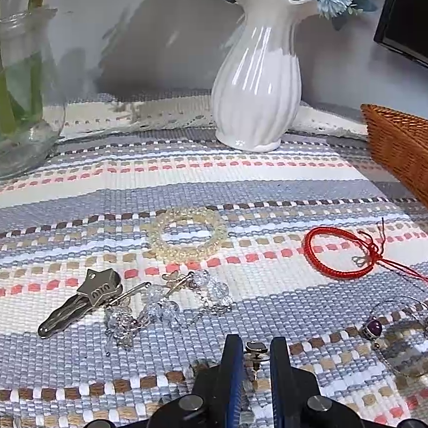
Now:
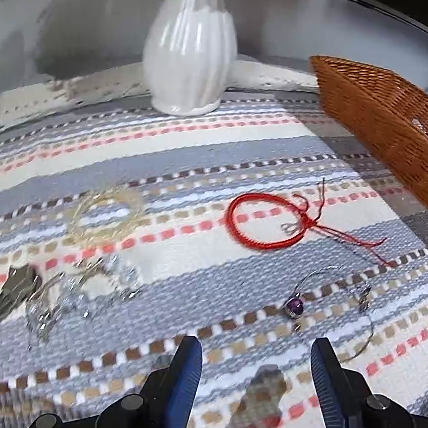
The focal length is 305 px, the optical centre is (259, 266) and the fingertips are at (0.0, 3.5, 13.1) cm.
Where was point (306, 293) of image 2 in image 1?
[380, 318]
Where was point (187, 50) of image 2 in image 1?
[260, 89]
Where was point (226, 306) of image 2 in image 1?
[313, 326]
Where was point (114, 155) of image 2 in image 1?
[187, 179]
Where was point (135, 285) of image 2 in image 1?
[225, 301]
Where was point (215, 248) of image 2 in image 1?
[297, 274]
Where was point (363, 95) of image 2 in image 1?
[412, 143]
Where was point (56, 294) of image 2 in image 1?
[139, 303]
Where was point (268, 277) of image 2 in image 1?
[346, 302]
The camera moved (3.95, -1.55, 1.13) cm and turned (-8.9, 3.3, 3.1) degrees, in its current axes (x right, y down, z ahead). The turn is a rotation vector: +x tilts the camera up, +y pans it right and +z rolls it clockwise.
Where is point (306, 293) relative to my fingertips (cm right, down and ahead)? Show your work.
Match in image 1: (380, 318)
Lens distortion: too large to triangulate
Depth ≈ 17.6 cm
Right of the camera = (x − centre x) × depth ÷ focal length = (306 − 259) × 17.6 ÷ 305 = 2.7 cm
Down from the camera = (y − centre y) × depth ÷ focal length = (293 − 266) × 17.6 ÷ 305 = 1.6 cm
From the fingertips = (right, down, depth) − fingertips = (2.7, 1.6, 17.6) − (0.0, 3.5, 13.1) = (2.7, -1.9, 4.5) cm
If I closed now, would that point be between the fingertips? no
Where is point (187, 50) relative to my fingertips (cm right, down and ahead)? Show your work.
Match in image 1: (260, 89)
Lens distortion: too large to triangulate
Depth ≈ 20.9 cm
Right of the camera ≈ -6.1 cm
Down from the camera ≈ -18.5 cm
From the fingertips = (right, down, depth) − fingertips = (-6.1, -18.5, 20.9) − (0.0, 3.5, 13.1) = (-6.1, -22.0, 7.8) cm
If I closed now, would that point be between the fingertips? no
